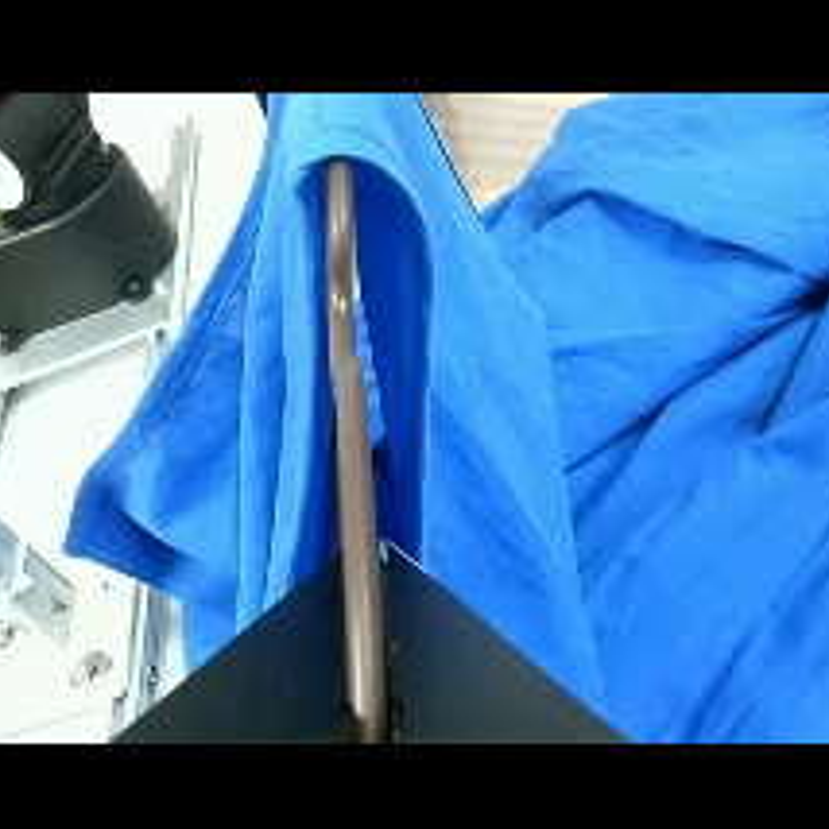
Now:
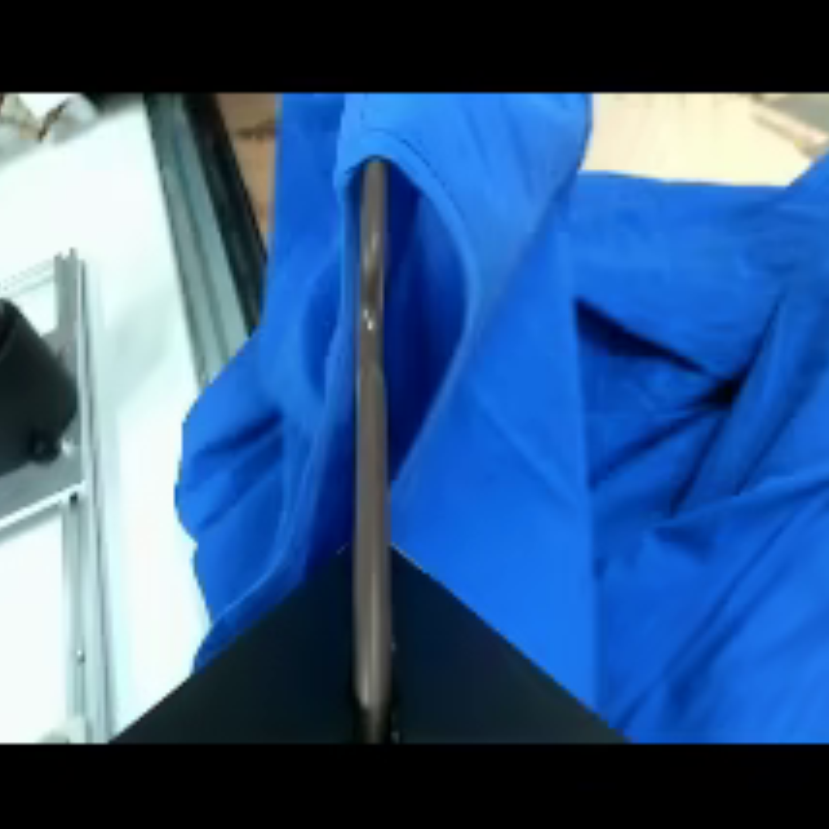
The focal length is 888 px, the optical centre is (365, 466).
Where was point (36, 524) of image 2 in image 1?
[123, 357]
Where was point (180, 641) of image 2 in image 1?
hidden
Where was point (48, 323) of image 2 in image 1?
[160, 180]
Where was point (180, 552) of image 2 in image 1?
hidden
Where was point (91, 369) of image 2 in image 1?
[192, 222]
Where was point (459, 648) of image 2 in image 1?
on the gripper
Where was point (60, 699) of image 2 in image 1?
hidden
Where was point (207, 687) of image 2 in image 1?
on the gripper
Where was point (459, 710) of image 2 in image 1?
on the gripper
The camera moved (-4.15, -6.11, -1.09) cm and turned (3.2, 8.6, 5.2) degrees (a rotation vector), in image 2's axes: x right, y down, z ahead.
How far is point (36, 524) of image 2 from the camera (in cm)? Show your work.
Same point in image 1: (123, 357)
Lens distortion: small
With the camera's turn undone = (123, 357) rotated by (-3.2, -8.6, -5.2) degrees = (-33, 432)
Parallax in y = 432 - 524 = -92 px
Pixels from centre = 432 - 466 = -34 px
Depth = (focal length · move down - pixels from centre · move ahead) / parallax = (888 · (-6.11) - (-34) · (-1.09)) / (-92) = (-5425.68 - 37.06) / (-92) = -5462.74 / (-92) = 59.4 cm
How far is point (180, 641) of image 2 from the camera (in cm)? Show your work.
Same point in image 1: hidden, so can't triangulate
Estimated depth ≈ 49.6 cm
